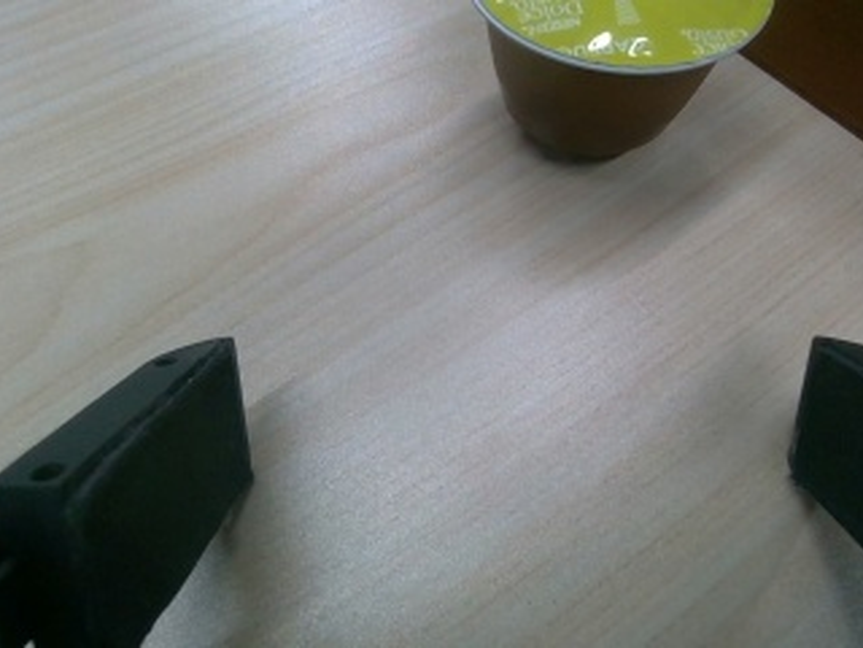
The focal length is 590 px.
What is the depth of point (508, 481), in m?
0.102
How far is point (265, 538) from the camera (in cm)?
9.8
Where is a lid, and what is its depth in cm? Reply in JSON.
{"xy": [632, 36], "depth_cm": 9.4}
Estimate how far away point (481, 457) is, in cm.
10.4
